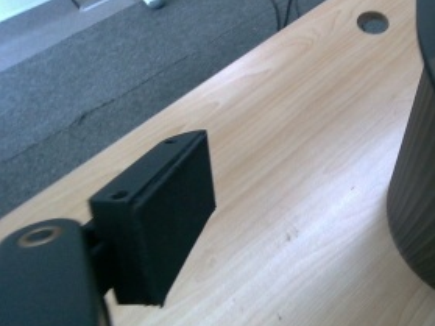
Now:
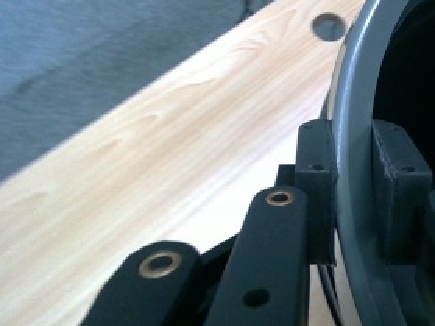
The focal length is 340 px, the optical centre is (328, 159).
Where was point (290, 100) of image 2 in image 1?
[342, 85]
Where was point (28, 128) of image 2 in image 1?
[83, 155]
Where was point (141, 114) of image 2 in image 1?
[204, 101]
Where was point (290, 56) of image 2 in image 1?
[339, 48]
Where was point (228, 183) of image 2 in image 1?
[287, 158]
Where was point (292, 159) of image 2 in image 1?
[347, 136]
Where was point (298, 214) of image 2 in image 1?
on the gripper
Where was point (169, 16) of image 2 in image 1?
[210, 51]
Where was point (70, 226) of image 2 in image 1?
hidden
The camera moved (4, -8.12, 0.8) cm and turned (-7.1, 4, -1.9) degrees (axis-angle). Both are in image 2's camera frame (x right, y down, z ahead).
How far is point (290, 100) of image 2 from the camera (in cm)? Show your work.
In image 1: (342, 85)
Lens distortion: small
Corrected for the turn = (342, 85) rotated by (7.1, -4, 1.9) degrees = (322, 40)
Disparity in y = 40 - 100 = -60 px
Pixels from centre = 40 - 159 = -119 px
Depth = (focal length * move down - pixels from centre * move ahead) / disparity = (340 * (-8.12) - (-119) * 0.8) / (-60) = (-2760.8 - (-95.2)) / (-60) = -2665.6 / (-60) = 44.4 cm
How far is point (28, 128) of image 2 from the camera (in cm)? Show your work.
In image 1: (83, 155)
Lens distortion: small
Corrected for the turn = (83, 155) rotated by (7.1, -4, 1.9) degrees = (43, 102)
Disparity in y = 102 - 128 = -26 px
Pixels from centre = 102 - 159 = -57 px
Depth = (focal length * move down - pixels from centre * move ahead) / disparity = (340 * (-8.12) - (-57) * 0.8) / (-26) = (-2760.8 - (-45.6)) / (-26) = -2715.2 / (-26) = 104.4 cm
